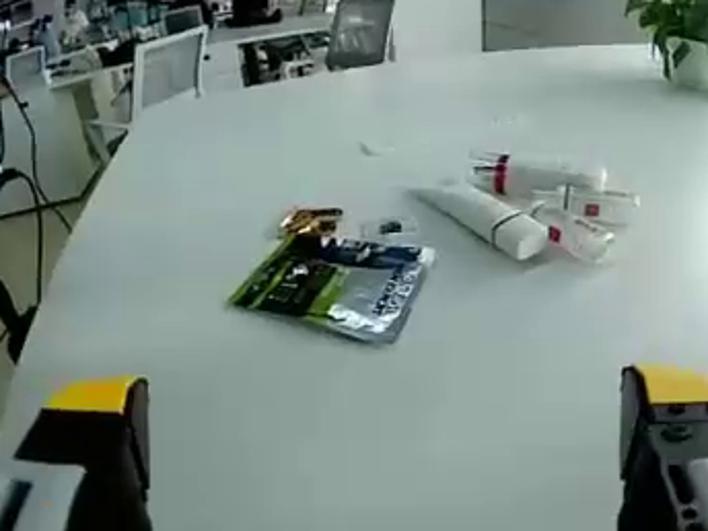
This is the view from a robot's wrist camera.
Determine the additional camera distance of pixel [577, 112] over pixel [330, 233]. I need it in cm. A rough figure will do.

About 23 cm

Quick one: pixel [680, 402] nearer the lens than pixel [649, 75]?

Yes

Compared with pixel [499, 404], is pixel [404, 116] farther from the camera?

Yes

